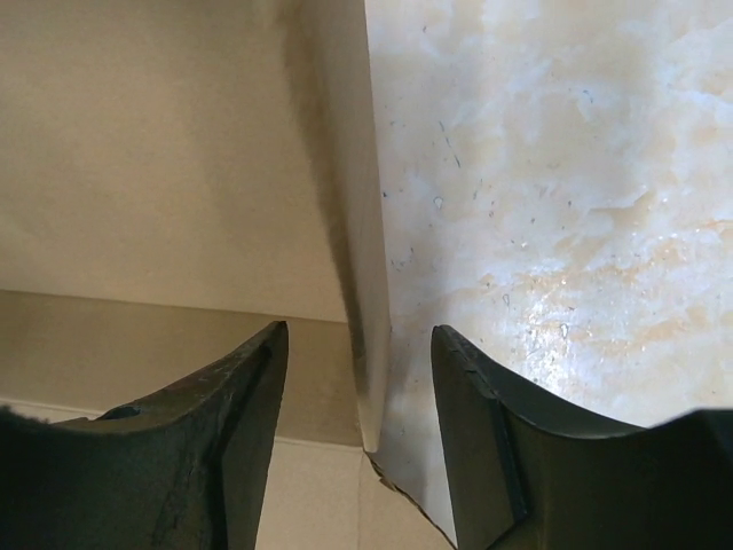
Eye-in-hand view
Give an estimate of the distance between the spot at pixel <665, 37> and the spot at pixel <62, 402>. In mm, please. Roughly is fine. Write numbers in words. three hundred eighteen millimetres
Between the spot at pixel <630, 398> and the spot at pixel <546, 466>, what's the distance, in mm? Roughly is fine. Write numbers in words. one hundred seventy-eight millimetres
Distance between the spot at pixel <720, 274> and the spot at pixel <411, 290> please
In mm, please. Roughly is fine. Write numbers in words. one hundred thirty-eight millimetres
